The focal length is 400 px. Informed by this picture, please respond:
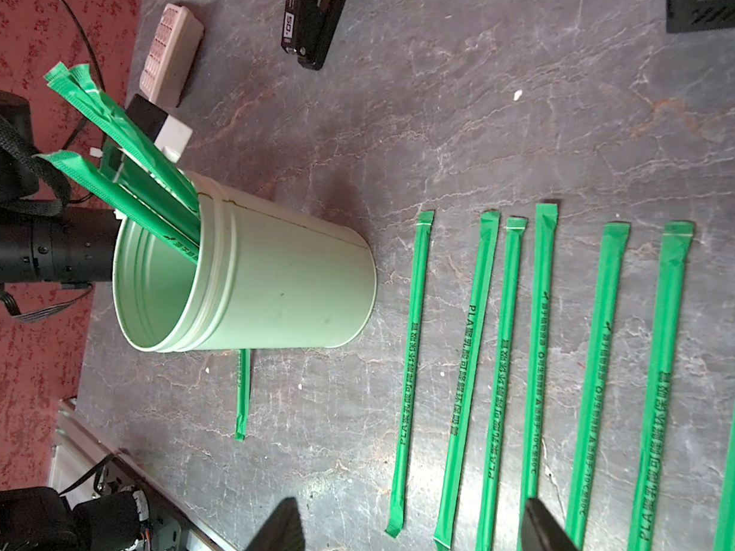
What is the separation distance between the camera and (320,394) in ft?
1.239

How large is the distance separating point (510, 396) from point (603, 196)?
0.139 m

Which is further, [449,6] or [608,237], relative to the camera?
[449,6]

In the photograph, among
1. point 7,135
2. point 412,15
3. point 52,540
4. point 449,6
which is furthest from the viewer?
point 52,540

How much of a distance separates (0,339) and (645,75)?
0.871 m

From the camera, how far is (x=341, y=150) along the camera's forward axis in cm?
39.6

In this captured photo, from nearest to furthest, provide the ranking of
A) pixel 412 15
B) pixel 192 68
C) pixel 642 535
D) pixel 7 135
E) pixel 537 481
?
pixel 642 535, pixel 537 481, pixel 7 135, pixel 412 15, pixel 192 68

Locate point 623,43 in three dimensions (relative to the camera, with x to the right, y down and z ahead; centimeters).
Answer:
(16.7, -14.0, 25.0)

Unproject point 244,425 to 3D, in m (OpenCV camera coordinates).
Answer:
(-0.128, 0.149, 0.438)

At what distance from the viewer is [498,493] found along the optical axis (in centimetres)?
26.5

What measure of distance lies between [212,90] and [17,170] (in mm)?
285

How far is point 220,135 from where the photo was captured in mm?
527

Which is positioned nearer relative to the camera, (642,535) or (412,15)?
(642,535)

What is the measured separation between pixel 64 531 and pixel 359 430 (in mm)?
337

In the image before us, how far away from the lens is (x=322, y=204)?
1.328ft

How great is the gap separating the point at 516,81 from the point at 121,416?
2.087 feet

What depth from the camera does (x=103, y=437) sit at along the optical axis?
2.076 feet

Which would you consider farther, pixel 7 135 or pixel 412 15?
pixel 412 15

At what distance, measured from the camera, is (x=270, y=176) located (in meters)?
0.459

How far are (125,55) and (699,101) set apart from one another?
0.846 metres

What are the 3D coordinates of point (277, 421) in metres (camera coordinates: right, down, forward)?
(-0.088, 0.136, 0.409)

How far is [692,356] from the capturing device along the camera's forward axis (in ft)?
0.675

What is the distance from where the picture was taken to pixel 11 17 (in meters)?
0.650
